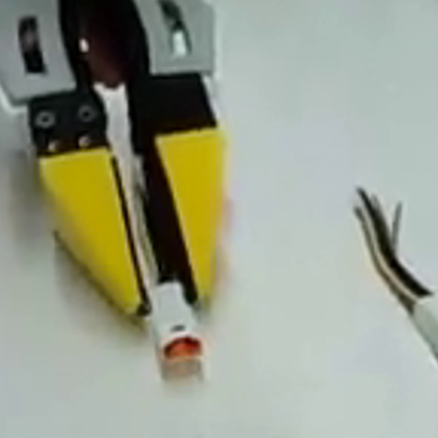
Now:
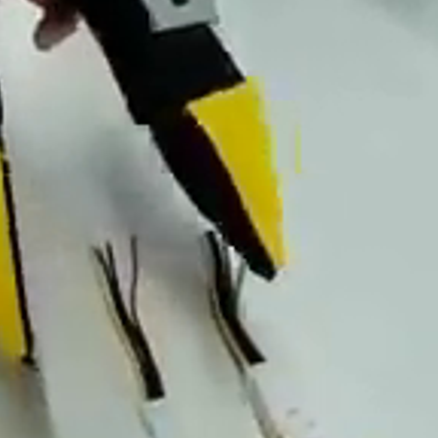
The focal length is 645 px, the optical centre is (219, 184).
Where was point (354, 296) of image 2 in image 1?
out of view
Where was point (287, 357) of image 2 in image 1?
out of view
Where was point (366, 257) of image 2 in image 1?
out of view
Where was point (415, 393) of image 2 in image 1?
out of view
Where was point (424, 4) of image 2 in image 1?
out of view
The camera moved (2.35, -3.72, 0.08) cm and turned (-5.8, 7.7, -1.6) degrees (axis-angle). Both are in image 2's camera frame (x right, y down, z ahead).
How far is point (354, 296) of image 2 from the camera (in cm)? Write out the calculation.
In image 1: out of view, so can't triangulate
Depth by eye ~ 22.0 cm
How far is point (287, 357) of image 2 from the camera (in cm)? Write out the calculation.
In image 1: out of view, so can't triangulate
Depth by eye ~ 19.7 cm
